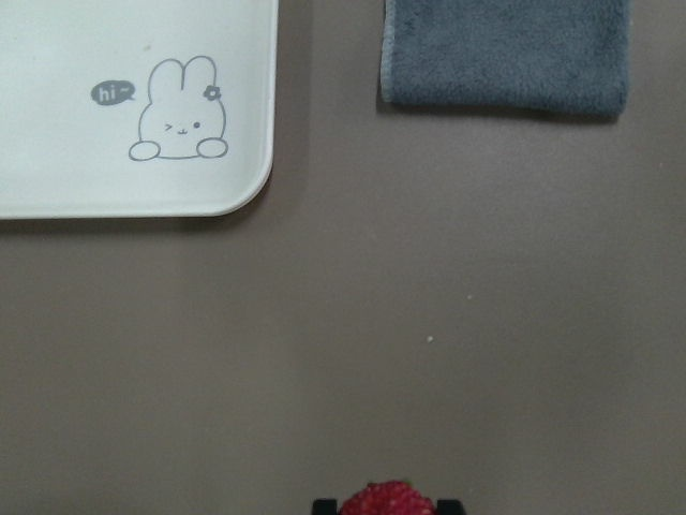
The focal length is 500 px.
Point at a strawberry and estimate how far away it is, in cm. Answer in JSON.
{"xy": [391, 498], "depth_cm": 14.6}
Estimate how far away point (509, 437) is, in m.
0.23
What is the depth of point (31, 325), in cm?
28.5
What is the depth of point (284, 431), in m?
0.25
